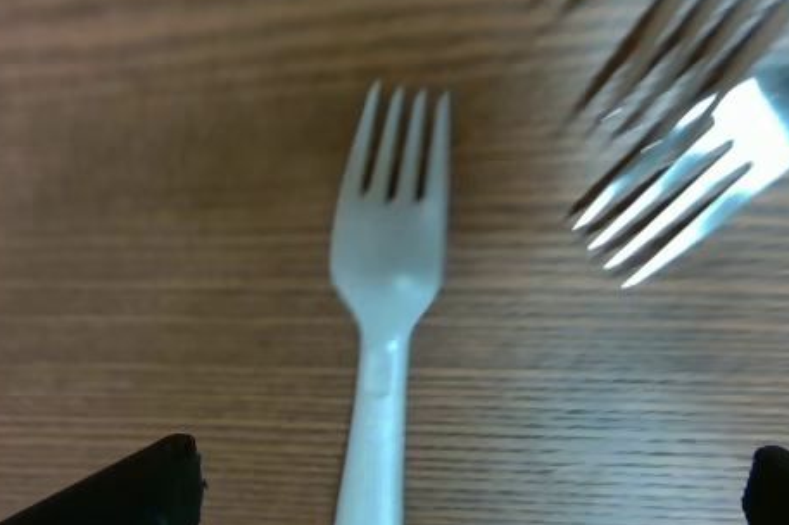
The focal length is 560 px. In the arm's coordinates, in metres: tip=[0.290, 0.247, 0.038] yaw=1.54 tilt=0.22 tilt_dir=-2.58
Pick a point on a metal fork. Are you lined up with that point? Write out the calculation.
Metal fork: pixel (392, 204)
Where the gripper would land: (496, 349)
Error right in the picture ≈ -0.024 m
Error up in the picture ≈ 0.037 m
Picture right, in the arm's axes = (cos(yaw), sin(yaw)) = (cos(1.54), sin(1.54)) = (0.031, 1.000)
Picture up, in the arm's axes = (-sin(yaw), cos(yaw)) = (-1.000, 0.031)
Move = error right · picture right + error up · picture up = -0.024 · (0.031, 1.000) + 0.037 · (-1.000, 0.031) = (-0.038, -0.023) m
Target = tip + move = (0.290, 0.247) + (-0.038, -0.023) = (0.252, 0.224) m
Length of the move = √((-0.038)² + (-0.023)²) = 0.044 m
Lined up (within 0.02 m)? 0.044 ≥ 0.02, so no
